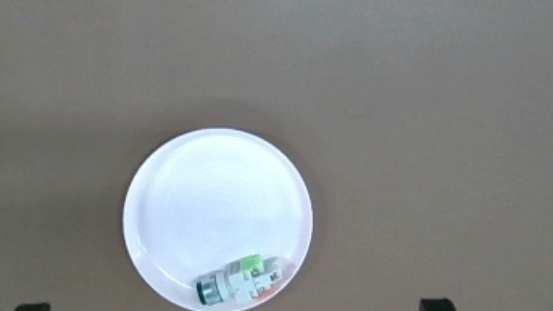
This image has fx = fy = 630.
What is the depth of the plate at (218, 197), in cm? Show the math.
Real size ≈ 18.4 cm
Opposite edges: (124, 221), (311, 221)
Size in the image = 311 − 124 = 187 px
Depth = focal length × real size ÷ size in the image = 630 × 18.4 ÷ 187 = 62.0 cm
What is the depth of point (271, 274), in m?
0.60
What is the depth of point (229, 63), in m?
0.62
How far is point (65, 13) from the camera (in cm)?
60.8
